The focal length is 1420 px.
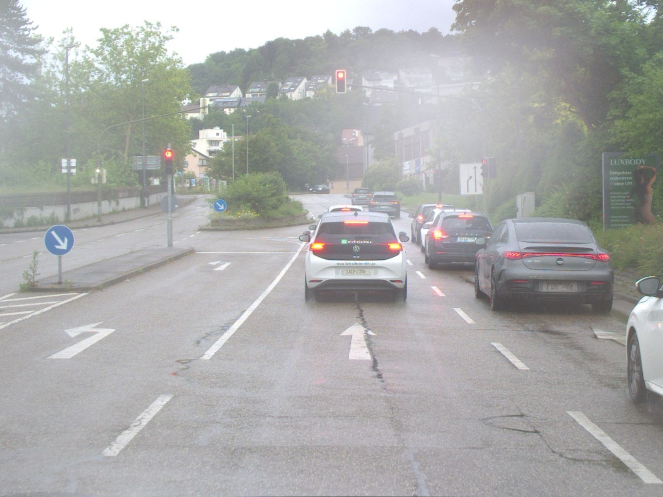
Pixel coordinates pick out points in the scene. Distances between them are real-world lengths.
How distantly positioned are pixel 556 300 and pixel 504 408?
35.6 feet

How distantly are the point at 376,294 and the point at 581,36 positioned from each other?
1581 cm

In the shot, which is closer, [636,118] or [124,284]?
[124,284]

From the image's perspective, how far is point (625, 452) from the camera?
942cm

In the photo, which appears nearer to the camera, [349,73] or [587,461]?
[587,461]

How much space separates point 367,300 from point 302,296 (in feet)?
6.76

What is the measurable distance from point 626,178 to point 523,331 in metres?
16.4

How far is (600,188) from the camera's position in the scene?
38.9 metres

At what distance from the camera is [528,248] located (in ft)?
72.2

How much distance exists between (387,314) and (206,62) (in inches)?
312

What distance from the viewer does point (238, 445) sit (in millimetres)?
9709

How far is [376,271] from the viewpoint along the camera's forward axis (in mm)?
23573

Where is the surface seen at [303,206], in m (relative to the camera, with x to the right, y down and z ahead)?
(-1.42, -2.14, 71.94)

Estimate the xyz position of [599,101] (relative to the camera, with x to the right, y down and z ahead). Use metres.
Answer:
(7.84, -4.26, 41.40)

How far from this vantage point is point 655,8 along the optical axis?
40722mm

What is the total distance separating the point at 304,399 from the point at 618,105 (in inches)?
1148

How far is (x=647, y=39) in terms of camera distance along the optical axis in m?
37.2

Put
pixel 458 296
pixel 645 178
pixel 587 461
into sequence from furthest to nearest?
pixel 645 178 → pixel 458 296 → pixel 587 461

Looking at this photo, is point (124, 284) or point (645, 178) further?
point (645, 178)

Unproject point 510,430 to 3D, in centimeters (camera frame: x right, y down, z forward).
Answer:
(130, 131, 1031)

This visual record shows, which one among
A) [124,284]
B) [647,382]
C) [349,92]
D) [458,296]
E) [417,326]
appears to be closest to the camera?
[647,382]

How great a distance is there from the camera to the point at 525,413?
11.1 m

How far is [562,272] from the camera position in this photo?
2179 cm
